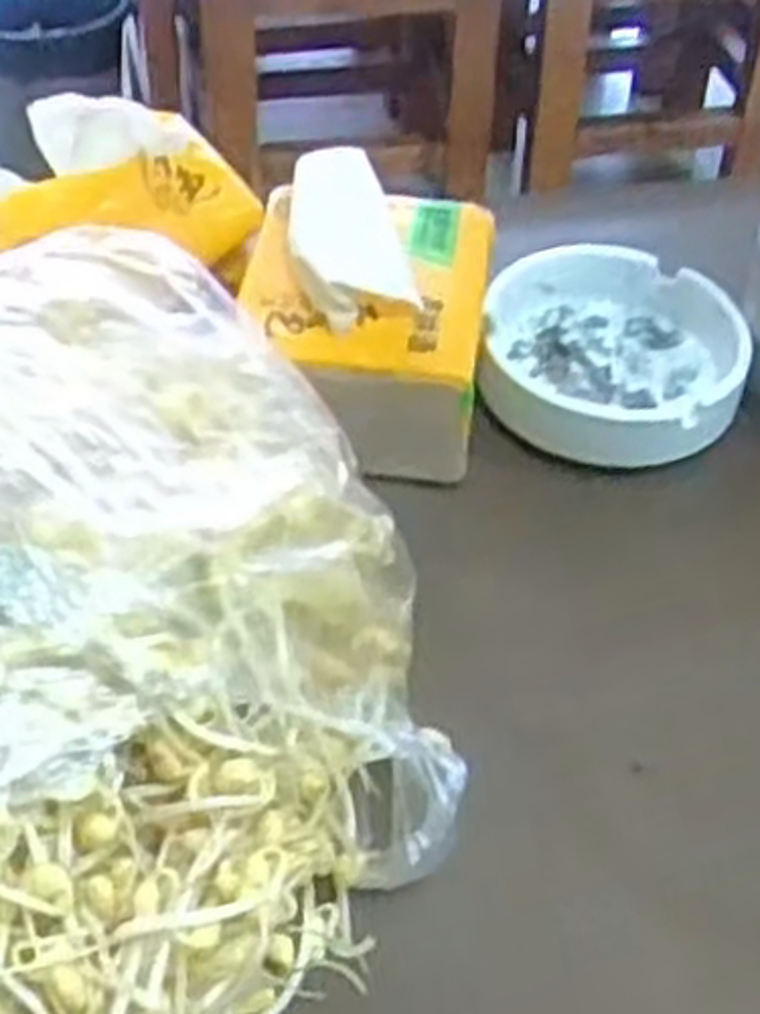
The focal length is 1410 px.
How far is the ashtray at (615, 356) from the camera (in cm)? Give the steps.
Opposite edges: (480, 356), (753, 356)
Physical size ~ 10.2 cm
Apparent size = 753 - 480 = 273 px
Distance = focal length * physical size / apparent size = 1410 * 10.2 / 273 = 52.7 cm
